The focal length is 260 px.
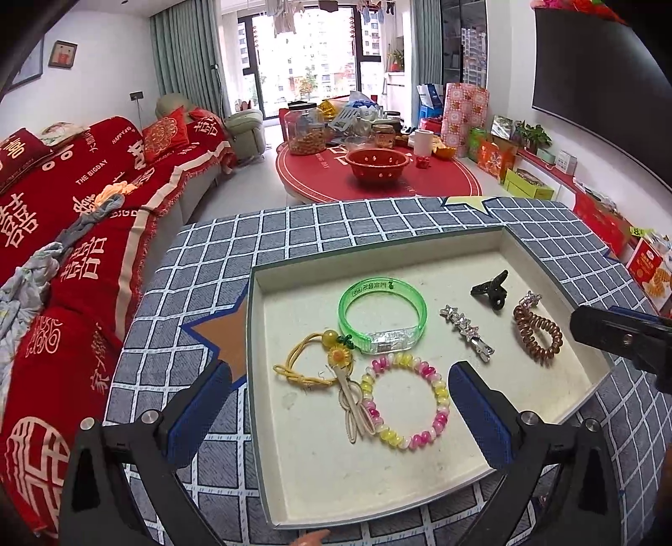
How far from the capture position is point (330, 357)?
191mm

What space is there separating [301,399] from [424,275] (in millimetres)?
167

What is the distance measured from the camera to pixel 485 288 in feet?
0.72

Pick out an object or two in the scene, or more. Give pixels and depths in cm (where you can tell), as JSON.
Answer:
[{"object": "tray", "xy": [378, 504], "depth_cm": 11.9}, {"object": "beaded bracelet", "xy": [405, 400]}]

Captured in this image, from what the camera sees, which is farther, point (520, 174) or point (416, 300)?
point (520, 174)

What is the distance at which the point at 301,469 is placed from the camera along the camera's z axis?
5.47 inches

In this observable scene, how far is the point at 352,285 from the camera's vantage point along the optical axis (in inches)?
9.82

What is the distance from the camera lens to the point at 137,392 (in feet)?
0.57

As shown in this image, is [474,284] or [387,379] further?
[474,284]

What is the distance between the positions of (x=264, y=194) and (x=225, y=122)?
94.6cm

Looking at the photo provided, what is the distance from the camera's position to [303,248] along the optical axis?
0.985ft

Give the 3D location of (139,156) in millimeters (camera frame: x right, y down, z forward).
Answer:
(-1444, -948, 1274)

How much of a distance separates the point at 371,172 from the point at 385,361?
1.856 ft

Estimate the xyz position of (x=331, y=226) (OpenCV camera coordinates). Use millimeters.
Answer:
(-10, -80, 334)

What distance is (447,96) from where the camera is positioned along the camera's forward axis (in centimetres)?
182.5

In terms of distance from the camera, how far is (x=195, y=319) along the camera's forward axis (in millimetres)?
235

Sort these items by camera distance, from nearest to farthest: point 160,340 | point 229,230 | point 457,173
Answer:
point 160,340, point 229,230, point 457,173

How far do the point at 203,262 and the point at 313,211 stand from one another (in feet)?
0.56
